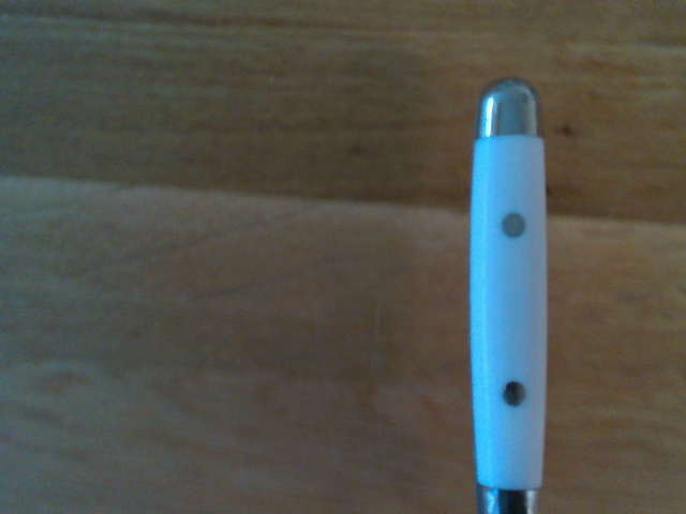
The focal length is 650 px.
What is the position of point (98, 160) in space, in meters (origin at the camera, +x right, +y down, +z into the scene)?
(-0.067, -0.025, 0.177)

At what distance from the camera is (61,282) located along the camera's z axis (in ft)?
0.577

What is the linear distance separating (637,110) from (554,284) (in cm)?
5.1

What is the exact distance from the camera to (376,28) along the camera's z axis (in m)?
0.177

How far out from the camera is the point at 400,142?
17.5 cm

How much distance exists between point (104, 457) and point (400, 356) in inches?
3.24

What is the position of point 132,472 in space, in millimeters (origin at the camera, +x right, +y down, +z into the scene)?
(-56, 58, 172)

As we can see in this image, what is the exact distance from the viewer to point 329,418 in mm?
172

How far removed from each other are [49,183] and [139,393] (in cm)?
6.2

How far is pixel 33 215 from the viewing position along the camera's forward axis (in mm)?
177

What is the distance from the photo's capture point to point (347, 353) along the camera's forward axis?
0.173 meters

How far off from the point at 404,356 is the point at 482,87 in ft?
0.246

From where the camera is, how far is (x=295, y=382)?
0.568 ft

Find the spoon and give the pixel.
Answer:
(508, 301)

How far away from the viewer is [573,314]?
0.563 ft
